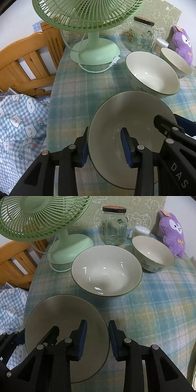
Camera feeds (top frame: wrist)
**Say the depth of the large white bowl at column 151, row 73.**
7.8 inches

**Measure point column 54, row 82 to point column 109, row 95, straight line.**
5.9 inches

**How far is the large white bowl at column 151, row 73 to the green desk fan at column 92, row 45?**
7.6 inches

**Can you tell how far point column 77, row 149 is from the camera?**
2.9 inches

**Which is the far one, the smaller leaf-patterned bowl at column 175, row 62 or point column 139, row 122?**
the smaller leaf-patterned bowl at column 175, row 62

**The green desk fan at column 92, row 45 nearer to the lens than point column 52, row 150? Answer yes or no.**
no

